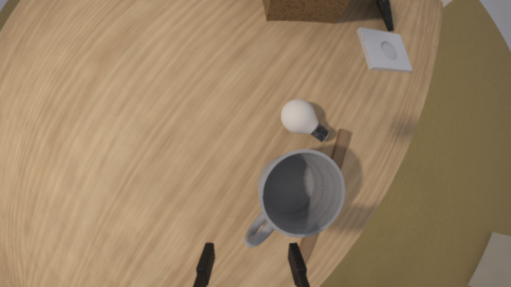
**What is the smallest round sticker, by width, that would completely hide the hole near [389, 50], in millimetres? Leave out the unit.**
34

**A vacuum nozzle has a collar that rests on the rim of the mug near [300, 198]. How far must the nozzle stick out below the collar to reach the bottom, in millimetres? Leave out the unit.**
67

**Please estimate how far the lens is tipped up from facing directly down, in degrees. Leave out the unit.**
6

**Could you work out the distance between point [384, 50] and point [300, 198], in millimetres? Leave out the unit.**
260

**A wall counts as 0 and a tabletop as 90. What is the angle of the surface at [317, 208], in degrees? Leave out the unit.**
3

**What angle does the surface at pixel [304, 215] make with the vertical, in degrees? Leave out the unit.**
3

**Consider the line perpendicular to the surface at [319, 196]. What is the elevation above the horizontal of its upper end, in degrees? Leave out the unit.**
3

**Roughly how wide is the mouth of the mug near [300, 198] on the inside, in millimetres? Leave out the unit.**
71

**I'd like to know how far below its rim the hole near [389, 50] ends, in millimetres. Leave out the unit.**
8

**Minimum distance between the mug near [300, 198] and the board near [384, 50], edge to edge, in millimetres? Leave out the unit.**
166

